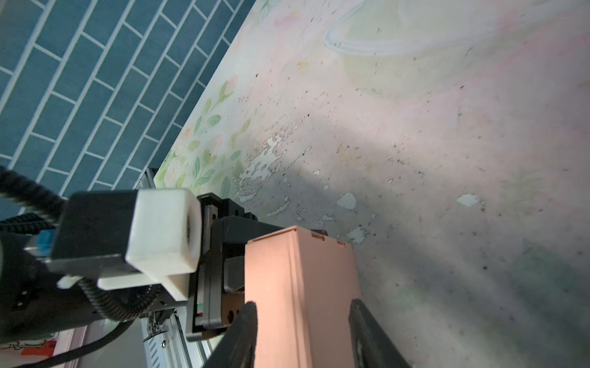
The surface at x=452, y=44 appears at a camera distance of 20.9 cm.
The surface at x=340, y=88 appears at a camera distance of 27.3 cm.
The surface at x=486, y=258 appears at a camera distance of 15.1 cm.
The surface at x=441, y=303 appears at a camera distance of 15.8 cm.
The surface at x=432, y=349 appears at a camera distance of 15.3 cm.
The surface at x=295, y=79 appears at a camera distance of 33.0 cm.
